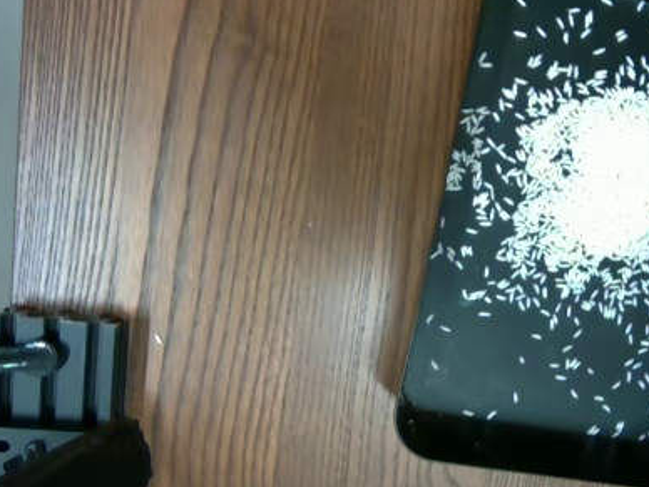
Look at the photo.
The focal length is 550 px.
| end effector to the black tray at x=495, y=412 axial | 6.8 in |
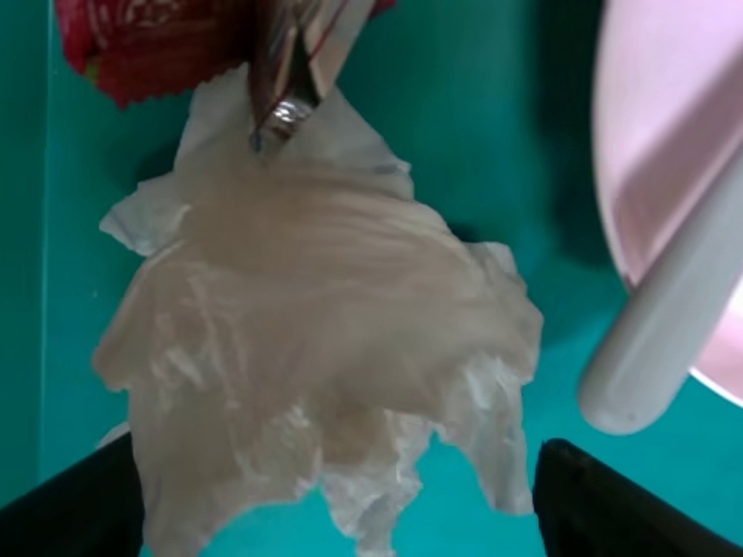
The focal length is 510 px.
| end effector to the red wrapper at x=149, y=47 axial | 0.5 in |
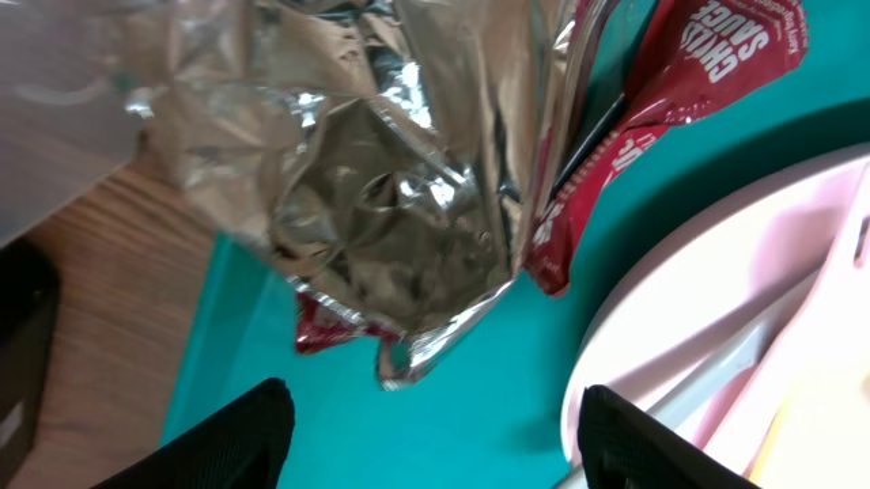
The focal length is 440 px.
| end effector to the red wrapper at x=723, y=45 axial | 1.2 in |
